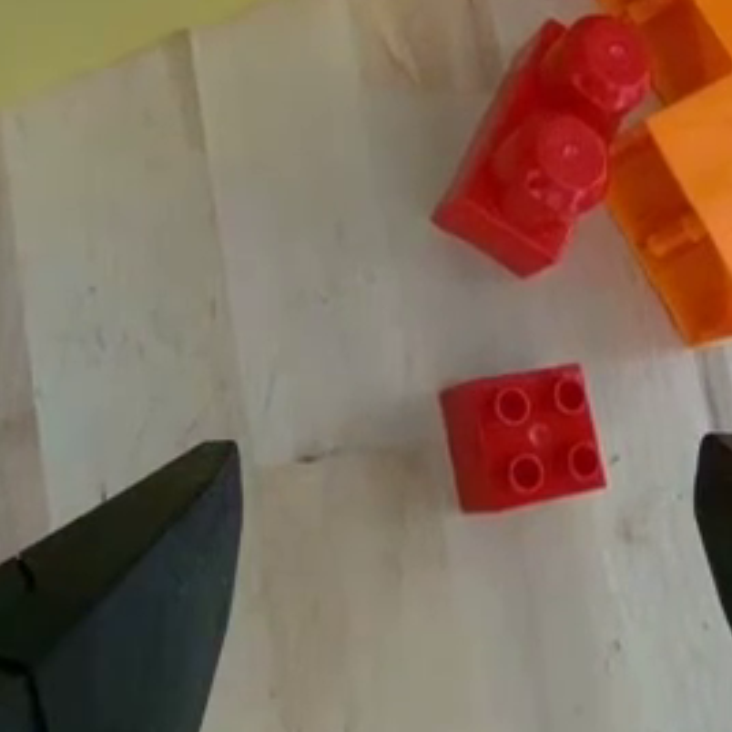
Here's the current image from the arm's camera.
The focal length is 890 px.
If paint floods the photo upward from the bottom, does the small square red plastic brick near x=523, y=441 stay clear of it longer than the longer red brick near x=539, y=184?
no

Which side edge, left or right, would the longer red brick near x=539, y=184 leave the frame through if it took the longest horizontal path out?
left

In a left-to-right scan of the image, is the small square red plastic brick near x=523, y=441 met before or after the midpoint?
after

